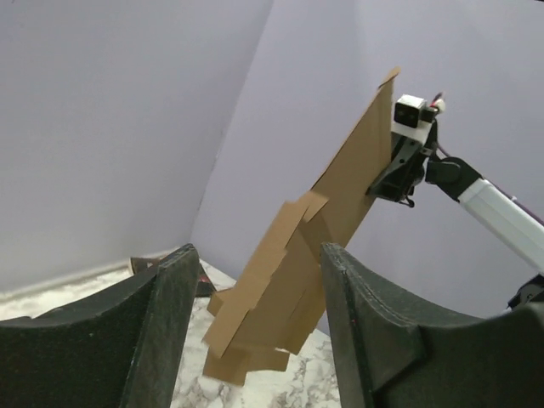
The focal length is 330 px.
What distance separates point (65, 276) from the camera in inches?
28.78

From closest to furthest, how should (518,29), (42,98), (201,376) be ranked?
(42,98) < (201,376) < (518,29)

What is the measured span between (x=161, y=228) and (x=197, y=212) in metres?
0.161

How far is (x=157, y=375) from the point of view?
0.316ft

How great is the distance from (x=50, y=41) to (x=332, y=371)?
0.853 metres

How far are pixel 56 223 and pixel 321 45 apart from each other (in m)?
0.797

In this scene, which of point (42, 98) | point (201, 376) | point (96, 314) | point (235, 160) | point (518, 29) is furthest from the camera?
point (235, 160)

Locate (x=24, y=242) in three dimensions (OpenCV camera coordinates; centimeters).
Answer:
(-47.5, 6.5, 62.3)

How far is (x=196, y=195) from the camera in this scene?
107.5 centimetres

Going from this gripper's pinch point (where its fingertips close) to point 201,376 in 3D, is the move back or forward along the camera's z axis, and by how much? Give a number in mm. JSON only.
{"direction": "forward", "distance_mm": 463}

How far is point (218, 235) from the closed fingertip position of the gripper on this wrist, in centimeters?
96.7

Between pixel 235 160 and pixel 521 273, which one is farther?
pixel 235 160

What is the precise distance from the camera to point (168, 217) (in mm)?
988

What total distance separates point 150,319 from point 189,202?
99.6 cm

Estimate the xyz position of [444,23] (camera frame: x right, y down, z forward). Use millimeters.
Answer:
(418, -458, 815)

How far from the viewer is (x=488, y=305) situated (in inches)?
32.32

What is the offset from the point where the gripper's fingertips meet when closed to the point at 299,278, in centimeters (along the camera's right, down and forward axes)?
(3.5, 6.2, 23.4)

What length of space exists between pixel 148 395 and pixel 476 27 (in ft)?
3.270

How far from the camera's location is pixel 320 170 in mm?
955

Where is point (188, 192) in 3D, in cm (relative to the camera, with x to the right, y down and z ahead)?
(-26.7, -4.9, 102.3)

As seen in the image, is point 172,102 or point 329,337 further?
point 329,337

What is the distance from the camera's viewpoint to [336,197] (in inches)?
14.70

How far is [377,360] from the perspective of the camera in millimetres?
72

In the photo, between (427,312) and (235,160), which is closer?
(427,312)

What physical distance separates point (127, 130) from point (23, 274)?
0.355 meters

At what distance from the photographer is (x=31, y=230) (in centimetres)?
62.6

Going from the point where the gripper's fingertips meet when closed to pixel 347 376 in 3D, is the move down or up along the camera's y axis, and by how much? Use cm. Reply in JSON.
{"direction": "down", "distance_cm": 3.2}
